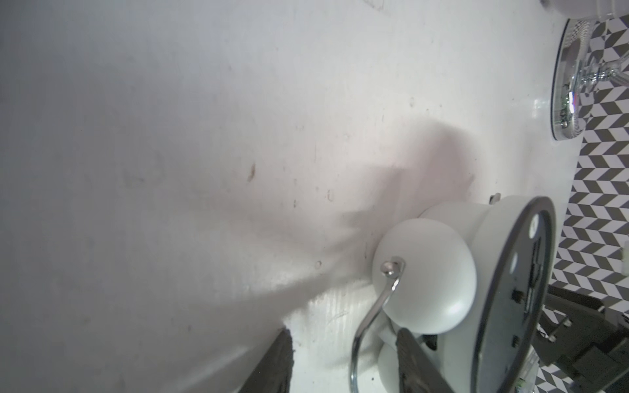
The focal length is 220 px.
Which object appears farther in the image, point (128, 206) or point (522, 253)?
point (522, 253)

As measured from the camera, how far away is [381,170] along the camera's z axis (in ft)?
0.389

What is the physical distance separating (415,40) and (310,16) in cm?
6.5

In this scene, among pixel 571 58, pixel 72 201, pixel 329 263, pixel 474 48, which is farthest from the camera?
pixel 571 58

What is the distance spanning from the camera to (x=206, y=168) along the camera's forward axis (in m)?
0.071

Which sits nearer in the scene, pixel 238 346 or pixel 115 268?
pixel 115 268

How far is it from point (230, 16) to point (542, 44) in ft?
1.062

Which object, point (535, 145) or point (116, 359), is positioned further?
point (535, 145)

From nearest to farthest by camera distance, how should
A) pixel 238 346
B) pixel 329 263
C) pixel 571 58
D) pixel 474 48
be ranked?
pixel 238 346
pixel 329 263
pixel 474 48
pixel 571 58

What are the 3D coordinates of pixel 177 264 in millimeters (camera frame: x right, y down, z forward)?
(-48, 18, 70)

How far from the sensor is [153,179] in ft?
0.209

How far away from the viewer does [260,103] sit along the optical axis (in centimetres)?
7.7

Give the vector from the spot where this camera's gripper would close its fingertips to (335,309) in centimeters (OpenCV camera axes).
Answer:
(0.5, 0.1, 2.1)

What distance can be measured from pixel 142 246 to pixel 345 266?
0.084m

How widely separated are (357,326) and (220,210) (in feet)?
0.329

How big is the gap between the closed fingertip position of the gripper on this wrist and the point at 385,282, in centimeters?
3.4

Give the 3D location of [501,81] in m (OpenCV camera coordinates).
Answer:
(0.150, -0.101, 0.190)

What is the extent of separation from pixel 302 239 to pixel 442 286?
0.062 meters

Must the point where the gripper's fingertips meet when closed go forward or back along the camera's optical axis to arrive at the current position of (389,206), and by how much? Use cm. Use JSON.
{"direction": "forward", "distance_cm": 3.2}

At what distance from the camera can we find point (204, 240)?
0.243ft

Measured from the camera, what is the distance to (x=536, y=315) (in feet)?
0.493

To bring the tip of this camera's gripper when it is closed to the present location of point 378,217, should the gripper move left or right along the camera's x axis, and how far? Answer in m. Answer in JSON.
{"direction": "right", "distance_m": 0.029}

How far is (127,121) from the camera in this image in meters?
0.059

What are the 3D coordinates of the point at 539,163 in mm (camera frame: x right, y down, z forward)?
(295, -55, 306)

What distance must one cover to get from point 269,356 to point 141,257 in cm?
4.9

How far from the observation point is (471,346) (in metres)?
0.098

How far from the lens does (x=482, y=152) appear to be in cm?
19.0
